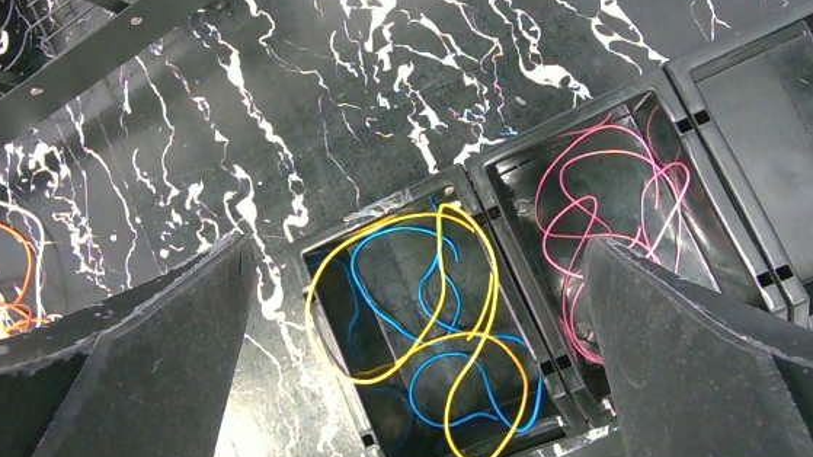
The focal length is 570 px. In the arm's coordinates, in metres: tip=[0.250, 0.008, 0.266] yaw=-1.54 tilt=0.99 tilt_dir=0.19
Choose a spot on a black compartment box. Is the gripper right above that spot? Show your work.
Black compartment box: at (407, 450)
Where the gripper would land: (493, 241)
Error right in the picture ≈ -0.062 m
Error up in the picture ≈ -0.134 m
Picture right, in the arm's axes = (cos(yaw), sin(yaw)) = (cos(-1.54), sin(-1.54)) = (0.031, -1.000)
Picture up, in the arm's axes = (-sin(yaw), cos(yaw)) = (1.000, 0.031)
Move = error right * picture right + error up * picture up = -0.062 * (0.031, -1.000) + (-0.134) * (1.000, 0.031) = (-0.136, 0.058) m
Goal = tip + move = (0.250, 0.008) + (-0.136, 0.058) = (0.114, 0.066) m
Distance to move = sqrt((-0.136)^2 + 0.058^2) = 0.148 m
Lined up (within 0.02 m)? 0.148 >= 0.02, so no
